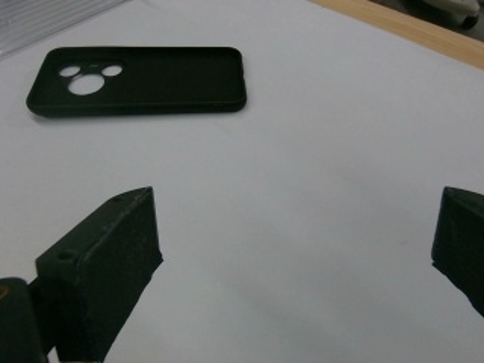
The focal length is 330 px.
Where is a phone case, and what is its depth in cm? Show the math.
Pixel: (148, 80)
Opposite edges: (33, 83), (243, 76)
Apparent span = √((243 − 33)² + (83 − 76)²) = 210 px
Physical span ≈ 17.1 cm
Depth = focal length × physical span ÷ apparent span = 330 × 17.1 ÷ 210 = 26.9 cm
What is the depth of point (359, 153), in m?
0.244
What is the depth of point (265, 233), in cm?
20.3
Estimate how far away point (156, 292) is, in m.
0.179
